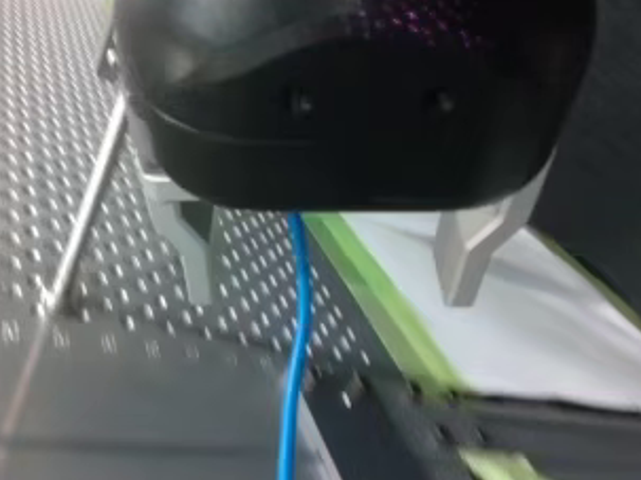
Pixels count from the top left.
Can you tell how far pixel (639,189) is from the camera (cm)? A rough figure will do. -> About 74 cm from the camera.
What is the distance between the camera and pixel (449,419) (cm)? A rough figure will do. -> Somewhere near 35 cm.
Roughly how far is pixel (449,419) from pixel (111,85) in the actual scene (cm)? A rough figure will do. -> Estimated: 39 cm.
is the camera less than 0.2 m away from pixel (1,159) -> nope
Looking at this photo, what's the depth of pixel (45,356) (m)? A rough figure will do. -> The camera is 0.25 m from pixel (45,356).
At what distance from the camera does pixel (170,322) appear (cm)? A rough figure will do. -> Maybe 31 cm.
